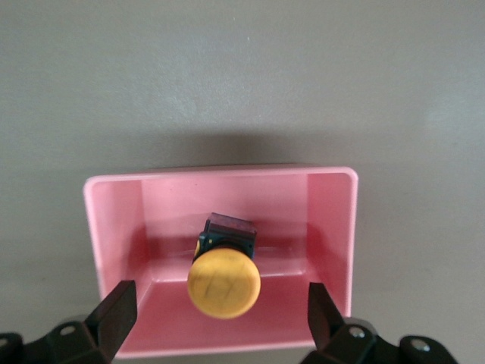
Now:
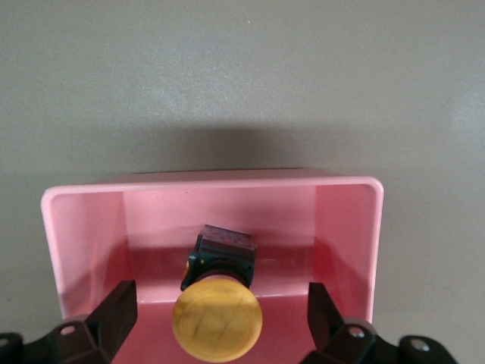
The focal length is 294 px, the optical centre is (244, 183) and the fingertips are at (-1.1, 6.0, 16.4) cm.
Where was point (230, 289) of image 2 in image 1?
[234, 257]
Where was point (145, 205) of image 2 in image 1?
[160, 196]
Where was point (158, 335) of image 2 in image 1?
[173, 306]
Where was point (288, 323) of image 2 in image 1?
[283, 295]
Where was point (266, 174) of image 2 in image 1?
[263, 166]
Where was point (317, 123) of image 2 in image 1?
[308, 124]
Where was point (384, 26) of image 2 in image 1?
[364, 40]
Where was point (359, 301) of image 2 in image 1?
[341, 280]
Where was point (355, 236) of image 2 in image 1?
[338, 219]
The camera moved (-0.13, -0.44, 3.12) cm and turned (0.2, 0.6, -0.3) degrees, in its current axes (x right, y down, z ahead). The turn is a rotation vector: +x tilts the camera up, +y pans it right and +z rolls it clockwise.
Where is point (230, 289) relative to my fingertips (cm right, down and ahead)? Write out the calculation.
Match in image 1: (234, 257)
Lens distortion: small
With the camera's turn undone = (234, 257) rotated by (-0.2, -0.6, 0.3) degrees = (231, 258)
Parallax in y = 258 − 289 = -31 px
Pixels from centre = 258 − 183 = 75 px
Depth = (focal length × move down − pixels from centre × move ahead) ÷ parallax = (294 × (-0.44) − 75 × 3.12) ÷ (-31) = (-129.36 − 234) ÷ (-31) = -363.36 ÷ (-31) = 11.7 cm
Right of the camera = (x − centre x) × depth ÷ focal length = (230 − 244) × 11.7 ÷ 294 = -0.6 cm
Down from the camera = (y − centre y) × depth ÷ focal length = (289 − 183) × 11.7 ÷ 294 = 4.2 cm
Offset = (right, down, depth) − fingertips = (-0.6, 4.2, 11.7) − (-1.1, 6.0, 16.4) = (0.5, -1.8, -4.7) cm
Between the fingers? no
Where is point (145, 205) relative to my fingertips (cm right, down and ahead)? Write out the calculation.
Match in image 1: (160, 196)
Lens distortion: small
With the camera's turn undone = (160, 196) rotated by (-0.2, -0.6, 0.3) degrees = (157, 197)
Parallax in x = 157 − 145 = 12 px
Pixels from centre = 157 − 244 = -87 px
Depth = (focal length × move right − pixels from centre × move ahead) ÷ parallax = (294 × (-0.13) − (-87) × 3.12) ÷ 12 = (-38.22 − (-271.44)) ÷ 12 = 233.22 ÷ 12 = 19.4 cm
Right of the camera = (x − centre x) × depth ÷ focal length = (145 − 244) × 19.4 ÷ 294 = -6.5 cm
Down from the camera = (y − centre y) × depth ÷ focal length = (205 − 183) × 19.4 ÷ 294 = 1.5 cm
Offset = (right, down, depth) − fingertips = (-6.5, 1.5, 19.4) − (-1.1, 6.0, 16.4) = (-5.4, -4.5, 3.0) cm
Between the fingers? no
